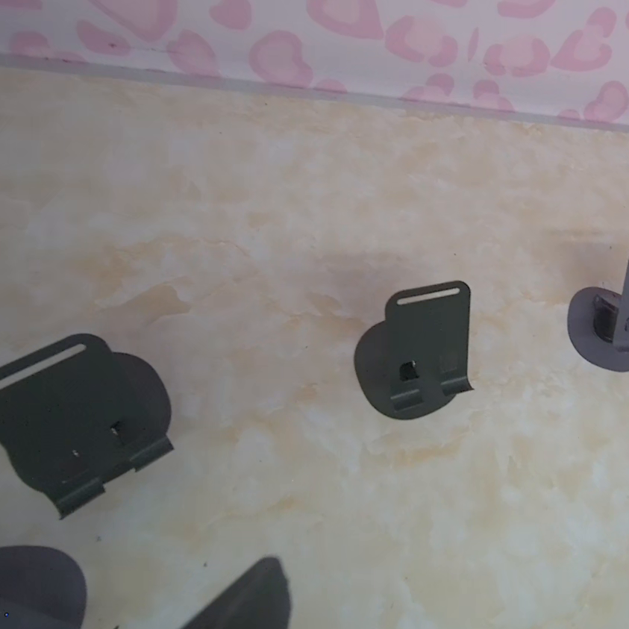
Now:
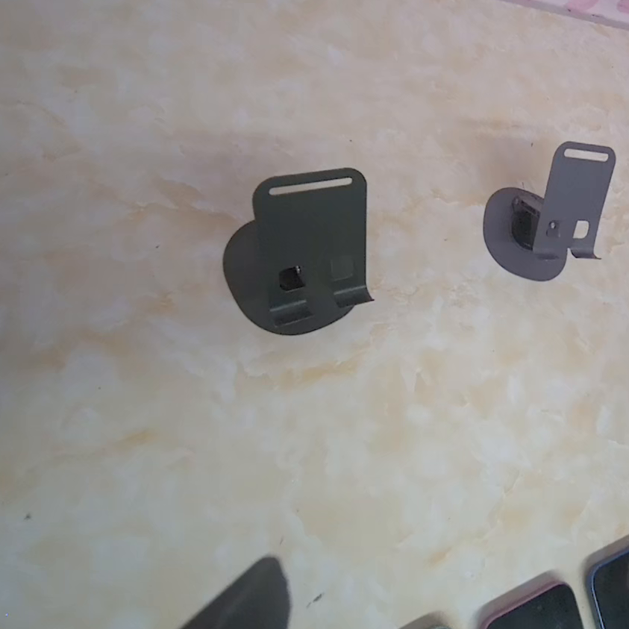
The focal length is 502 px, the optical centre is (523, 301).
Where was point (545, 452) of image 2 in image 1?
out of view
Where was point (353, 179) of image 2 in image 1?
[460, 289]
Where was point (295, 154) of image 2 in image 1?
[411, 268]
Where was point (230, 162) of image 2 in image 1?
[362, 276]
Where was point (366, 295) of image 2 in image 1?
[467, 385]
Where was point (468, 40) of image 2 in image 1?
[552, 163]
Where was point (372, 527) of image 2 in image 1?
[469, 599]
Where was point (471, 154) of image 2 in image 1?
[556, 259]
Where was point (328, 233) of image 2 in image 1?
[439, 332]
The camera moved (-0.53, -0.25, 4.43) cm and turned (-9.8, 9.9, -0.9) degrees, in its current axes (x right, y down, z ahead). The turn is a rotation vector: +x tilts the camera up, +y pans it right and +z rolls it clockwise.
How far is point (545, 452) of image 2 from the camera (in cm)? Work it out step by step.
Same point in image 1: out of view, so can't triangulate
Depth by eye ≈ 38.0 cm
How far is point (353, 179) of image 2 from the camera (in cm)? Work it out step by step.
Same point in image 1: (460, 289)
Lens distortion: small, but non-square pixels can throw off triangulation
Depth by eye ≈ 26.6 cm
